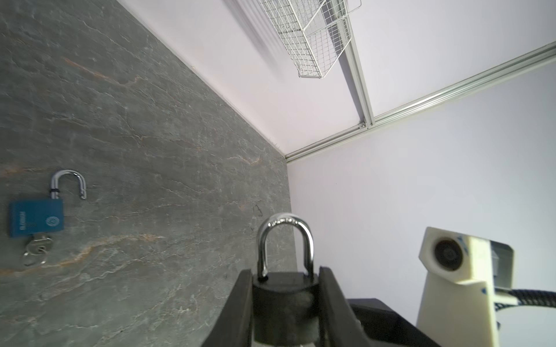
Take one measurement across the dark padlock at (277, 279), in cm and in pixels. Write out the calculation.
True size ≈ 2.9 cm
Opposite edges: (253, 280), (317, 278)
Size in the image = √((317 - 253)² + (280 - 278)²) = 64 px
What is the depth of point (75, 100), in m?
0.281
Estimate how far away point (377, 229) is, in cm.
68.0
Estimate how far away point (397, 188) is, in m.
0.692
